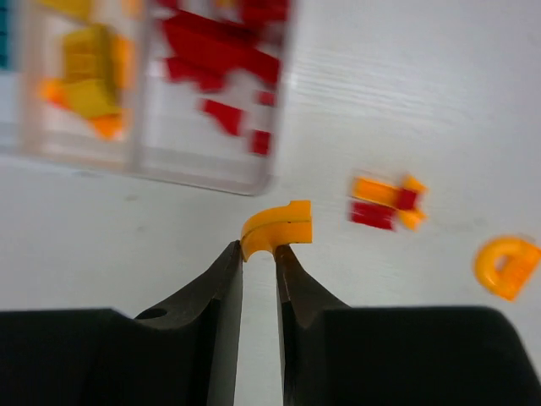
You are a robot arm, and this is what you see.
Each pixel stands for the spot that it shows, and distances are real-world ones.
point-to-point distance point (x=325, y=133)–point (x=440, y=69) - 9.2 centimeters.
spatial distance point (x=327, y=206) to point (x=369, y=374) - 23.6 centimeters.
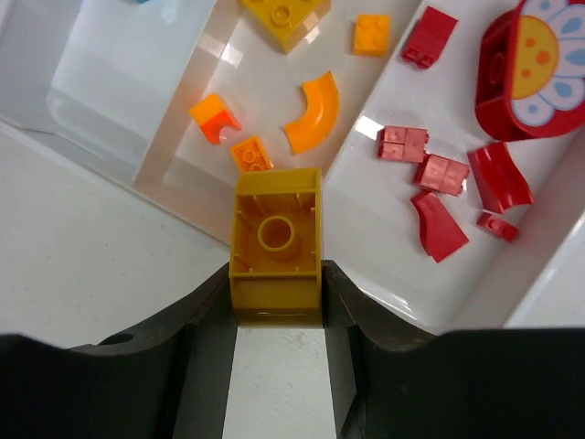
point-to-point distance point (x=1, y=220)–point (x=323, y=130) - 20.8 centimeters.
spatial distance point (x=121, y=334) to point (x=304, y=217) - 7.7 centimeters.
